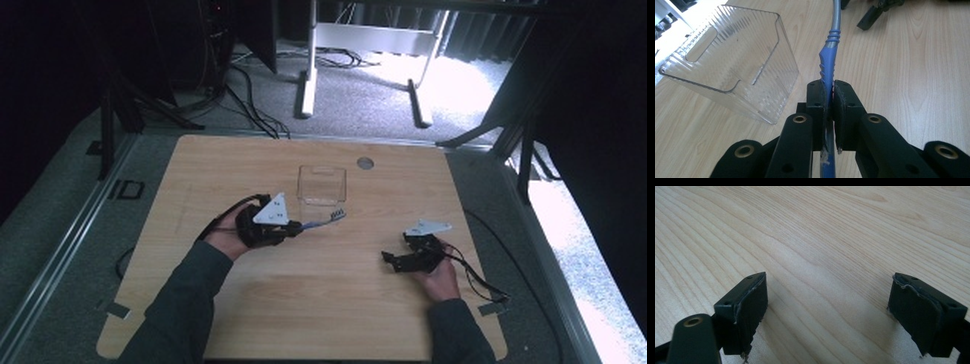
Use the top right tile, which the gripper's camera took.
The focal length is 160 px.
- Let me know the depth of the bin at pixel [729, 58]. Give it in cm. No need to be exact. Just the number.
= 24
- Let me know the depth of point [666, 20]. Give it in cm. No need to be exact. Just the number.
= 169
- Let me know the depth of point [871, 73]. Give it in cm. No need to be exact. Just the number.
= 24
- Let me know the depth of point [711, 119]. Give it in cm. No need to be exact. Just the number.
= 26
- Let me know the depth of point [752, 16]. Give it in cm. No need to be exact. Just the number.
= 20
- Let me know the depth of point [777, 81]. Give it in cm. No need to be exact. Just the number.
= 21
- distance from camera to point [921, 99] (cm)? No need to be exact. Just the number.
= 21
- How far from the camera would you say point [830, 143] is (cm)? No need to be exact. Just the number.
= 9
